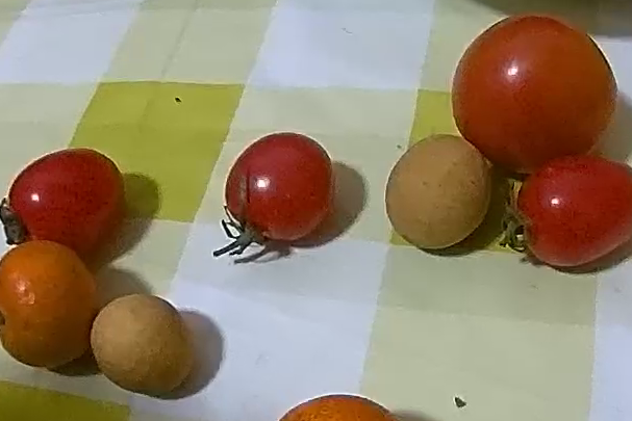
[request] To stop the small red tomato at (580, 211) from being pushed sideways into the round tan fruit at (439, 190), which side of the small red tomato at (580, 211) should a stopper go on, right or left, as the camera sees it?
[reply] Left
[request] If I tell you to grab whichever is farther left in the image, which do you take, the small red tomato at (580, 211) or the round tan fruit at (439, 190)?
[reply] The round tan fruit
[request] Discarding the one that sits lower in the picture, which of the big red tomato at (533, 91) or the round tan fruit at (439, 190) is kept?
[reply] The big red tomato
